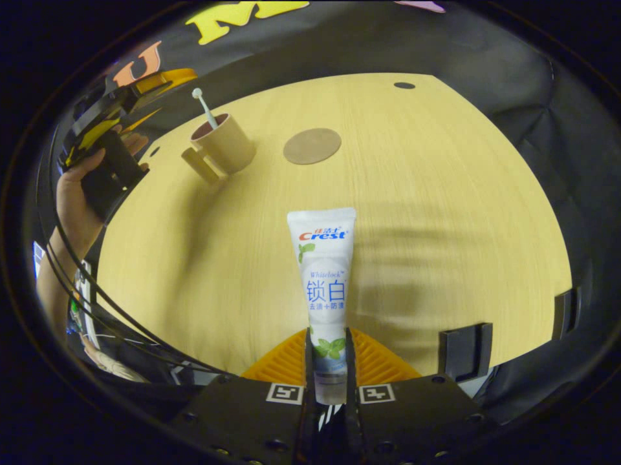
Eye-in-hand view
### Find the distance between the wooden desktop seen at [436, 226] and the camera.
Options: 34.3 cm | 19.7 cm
19.7 cm

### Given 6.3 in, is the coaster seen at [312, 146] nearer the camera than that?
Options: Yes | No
No

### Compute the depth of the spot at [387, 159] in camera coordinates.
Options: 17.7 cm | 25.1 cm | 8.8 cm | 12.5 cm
25.1 cm

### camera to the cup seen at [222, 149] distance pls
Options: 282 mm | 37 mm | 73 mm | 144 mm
282 mm

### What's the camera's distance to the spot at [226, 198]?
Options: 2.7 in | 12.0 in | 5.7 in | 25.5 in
12.0 in

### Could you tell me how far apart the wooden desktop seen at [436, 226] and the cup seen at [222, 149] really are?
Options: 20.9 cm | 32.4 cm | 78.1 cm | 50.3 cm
32.4 cm

